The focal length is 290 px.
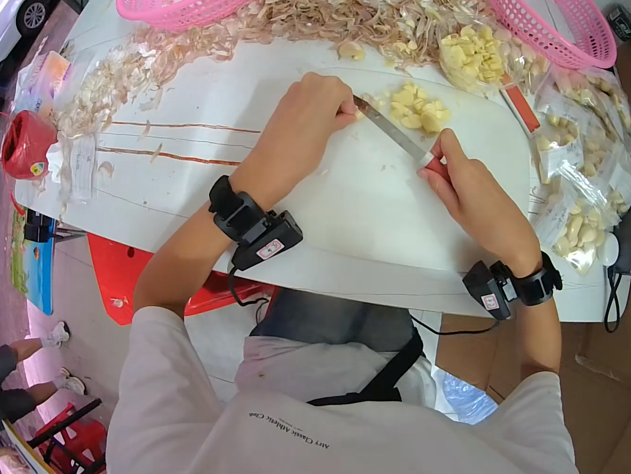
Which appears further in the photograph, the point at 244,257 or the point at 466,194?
the point at 244,257

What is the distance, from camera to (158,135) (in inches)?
12.27

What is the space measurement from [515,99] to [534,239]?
0.193 meters

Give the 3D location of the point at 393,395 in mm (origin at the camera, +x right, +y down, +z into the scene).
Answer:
(104, 218, 343)

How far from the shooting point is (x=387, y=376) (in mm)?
376

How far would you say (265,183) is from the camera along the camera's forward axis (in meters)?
0.222

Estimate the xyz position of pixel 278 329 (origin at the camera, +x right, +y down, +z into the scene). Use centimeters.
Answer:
(-5.9, 14.5, 43.4)

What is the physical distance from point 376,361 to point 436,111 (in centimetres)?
34.3

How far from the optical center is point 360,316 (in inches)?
17.84

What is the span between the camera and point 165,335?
0.242 meters

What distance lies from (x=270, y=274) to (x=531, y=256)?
0.257 m

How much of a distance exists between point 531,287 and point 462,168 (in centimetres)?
13.0

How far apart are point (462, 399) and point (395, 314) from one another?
0.807m

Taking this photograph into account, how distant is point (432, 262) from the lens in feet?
0.960

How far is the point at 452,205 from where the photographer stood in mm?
240

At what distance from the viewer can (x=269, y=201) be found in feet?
0.756

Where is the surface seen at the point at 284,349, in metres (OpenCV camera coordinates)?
(-0.048, 0.169, 0.411)

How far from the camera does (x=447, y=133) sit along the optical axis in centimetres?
23.1

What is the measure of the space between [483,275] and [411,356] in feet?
0.756
